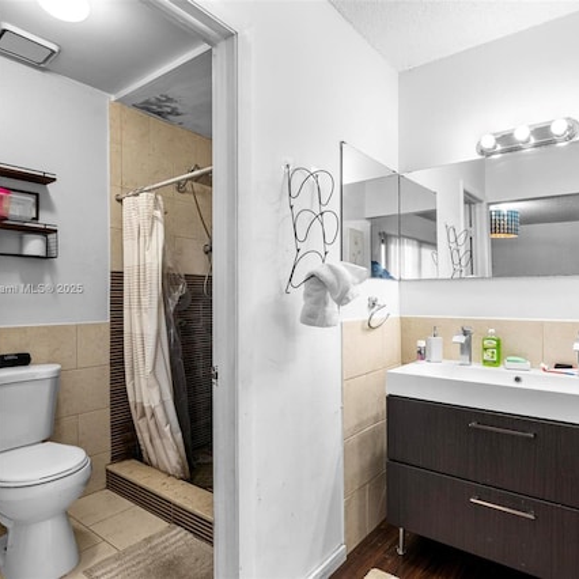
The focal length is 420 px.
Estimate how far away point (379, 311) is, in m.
2.10
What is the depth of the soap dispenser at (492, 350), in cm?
204.3
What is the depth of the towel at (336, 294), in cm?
152.9
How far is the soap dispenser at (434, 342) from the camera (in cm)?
215.6
